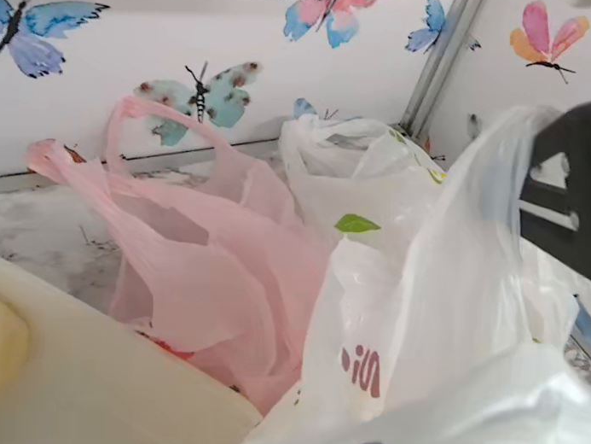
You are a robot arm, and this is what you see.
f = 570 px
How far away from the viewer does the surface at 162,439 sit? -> 48.1 cm
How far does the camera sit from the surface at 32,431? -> 46.4 cm
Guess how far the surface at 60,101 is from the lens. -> 60.8 cm
